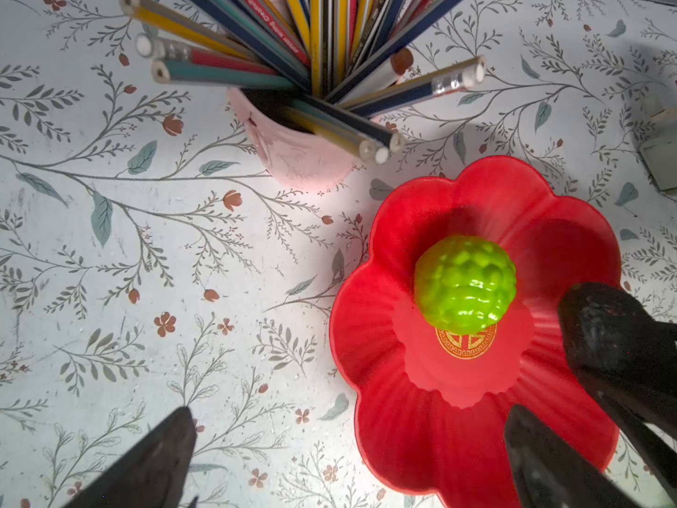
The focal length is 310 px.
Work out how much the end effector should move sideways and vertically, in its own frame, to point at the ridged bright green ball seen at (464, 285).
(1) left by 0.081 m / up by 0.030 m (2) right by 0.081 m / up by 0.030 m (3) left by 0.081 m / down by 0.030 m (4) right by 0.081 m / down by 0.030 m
(4) right by 0.081 m / down by 0.030 m

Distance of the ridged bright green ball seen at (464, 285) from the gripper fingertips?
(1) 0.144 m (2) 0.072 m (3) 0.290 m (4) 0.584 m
(1) 0.144 m

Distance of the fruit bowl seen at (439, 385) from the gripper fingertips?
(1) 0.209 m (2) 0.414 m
(1) 0.209 m

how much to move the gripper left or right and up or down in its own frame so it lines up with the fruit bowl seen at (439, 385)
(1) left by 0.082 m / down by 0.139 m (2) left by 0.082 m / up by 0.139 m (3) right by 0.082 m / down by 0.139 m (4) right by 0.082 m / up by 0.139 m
(3) right by 0.082 m / down by 0.139 m

